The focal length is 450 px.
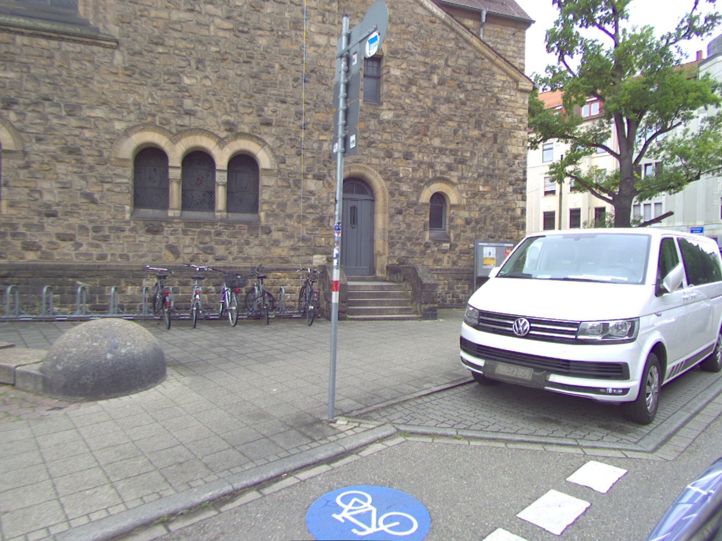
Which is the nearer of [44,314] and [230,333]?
[230,333]

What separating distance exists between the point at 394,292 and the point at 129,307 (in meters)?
6.15

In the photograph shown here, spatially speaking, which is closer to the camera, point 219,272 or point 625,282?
point 625,282

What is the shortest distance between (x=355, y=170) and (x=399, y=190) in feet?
4.60

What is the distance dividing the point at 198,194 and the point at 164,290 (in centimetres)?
312

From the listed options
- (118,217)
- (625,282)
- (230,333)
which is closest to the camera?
(625,282)

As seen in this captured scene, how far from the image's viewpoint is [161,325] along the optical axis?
861 cm

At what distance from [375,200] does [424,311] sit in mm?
3792

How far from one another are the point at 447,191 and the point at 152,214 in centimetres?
812

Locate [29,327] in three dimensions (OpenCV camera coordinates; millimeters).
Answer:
(-6071, 1007, 7958)

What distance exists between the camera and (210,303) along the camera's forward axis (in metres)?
10.2

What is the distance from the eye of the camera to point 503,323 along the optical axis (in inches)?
190

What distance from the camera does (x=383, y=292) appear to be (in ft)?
36.8

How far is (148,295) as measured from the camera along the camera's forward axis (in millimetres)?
9212

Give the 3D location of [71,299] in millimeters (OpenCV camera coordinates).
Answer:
(-6134, 599, 9235)

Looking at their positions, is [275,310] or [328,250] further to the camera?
[328,250]

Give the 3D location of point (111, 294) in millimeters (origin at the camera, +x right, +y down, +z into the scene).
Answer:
(-5050, 462, 8872)

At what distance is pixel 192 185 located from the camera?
1048 centimetres

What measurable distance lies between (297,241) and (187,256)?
2.58 metres

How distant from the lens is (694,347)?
5410mm

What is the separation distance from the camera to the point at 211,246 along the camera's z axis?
10189 mm

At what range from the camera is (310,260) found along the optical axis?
1102 centimetres

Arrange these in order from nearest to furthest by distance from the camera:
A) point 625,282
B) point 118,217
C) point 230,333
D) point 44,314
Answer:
point 625,282, point 230,333, point 44,314, point 118,217
